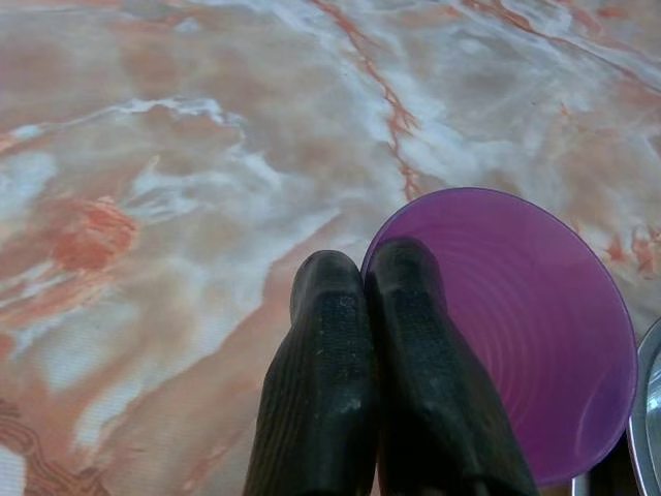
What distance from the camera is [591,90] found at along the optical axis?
0.353 meters

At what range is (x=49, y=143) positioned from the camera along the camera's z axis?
0.228 meters

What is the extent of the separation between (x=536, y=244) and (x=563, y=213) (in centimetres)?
15.3

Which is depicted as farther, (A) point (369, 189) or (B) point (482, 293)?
(A) point (369, 189)

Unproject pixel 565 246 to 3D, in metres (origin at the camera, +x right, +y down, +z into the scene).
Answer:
(0.072, 0.000, 0.127)

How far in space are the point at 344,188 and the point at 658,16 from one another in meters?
0.492

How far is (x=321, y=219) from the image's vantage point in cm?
22.6

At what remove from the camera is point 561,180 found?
0.278m

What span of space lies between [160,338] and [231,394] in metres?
0.039

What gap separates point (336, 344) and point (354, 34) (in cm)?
34.1

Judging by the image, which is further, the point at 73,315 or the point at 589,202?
the point at 589,202

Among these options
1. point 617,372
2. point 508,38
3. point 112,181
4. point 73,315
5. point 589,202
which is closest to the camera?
point 617,372

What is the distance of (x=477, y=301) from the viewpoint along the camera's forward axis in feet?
0.458

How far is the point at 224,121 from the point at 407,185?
0.395 feet

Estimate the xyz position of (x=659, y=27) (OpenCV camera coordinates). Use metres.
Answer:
(0.362, -0.241, 0.455)

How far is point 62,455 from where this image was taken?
14.8cm

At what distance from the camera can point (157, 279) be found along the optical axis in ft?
0.627

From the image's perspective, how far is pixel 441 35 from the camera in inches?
14.43

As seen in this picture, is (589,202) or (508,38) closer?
(589,202)

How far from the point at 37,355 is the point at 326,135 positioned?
0.626ft

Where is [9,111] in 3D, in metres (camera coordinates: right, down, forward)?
(-0.185, -0.078, 0.238)

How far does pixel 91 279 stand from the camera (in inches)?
7.34

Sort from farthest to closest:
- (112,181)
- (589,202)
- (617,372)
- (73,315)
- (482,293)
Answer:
(589,202) → (112,181) → (73,315) → (482,293) → (617,372)
